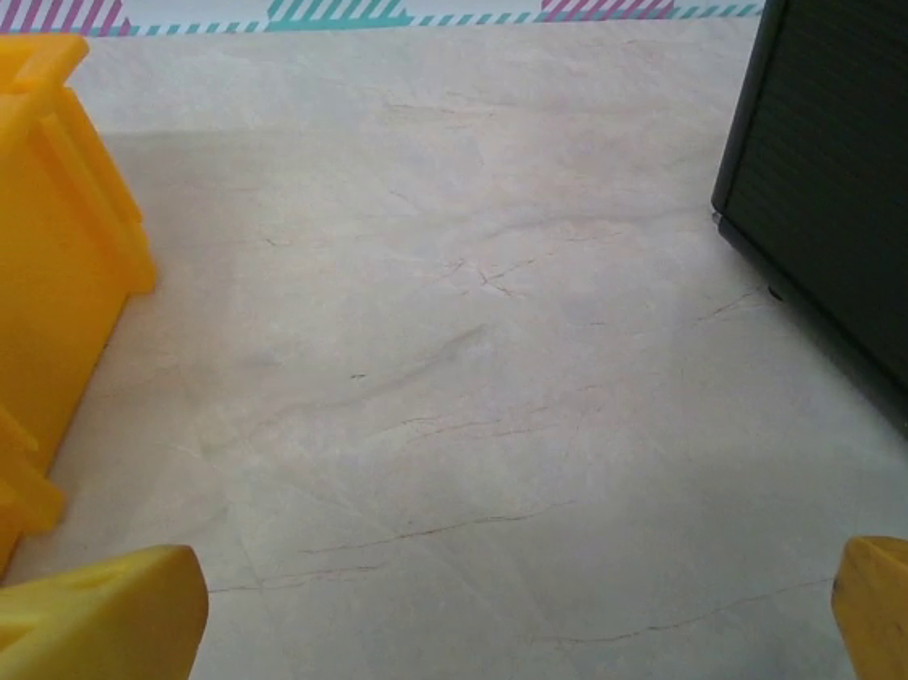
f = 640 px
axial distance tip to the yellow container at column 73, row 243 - 4.6 inches.
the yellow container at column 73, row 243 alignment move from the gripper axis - Left 5.3 inches and up 0.5 inches.
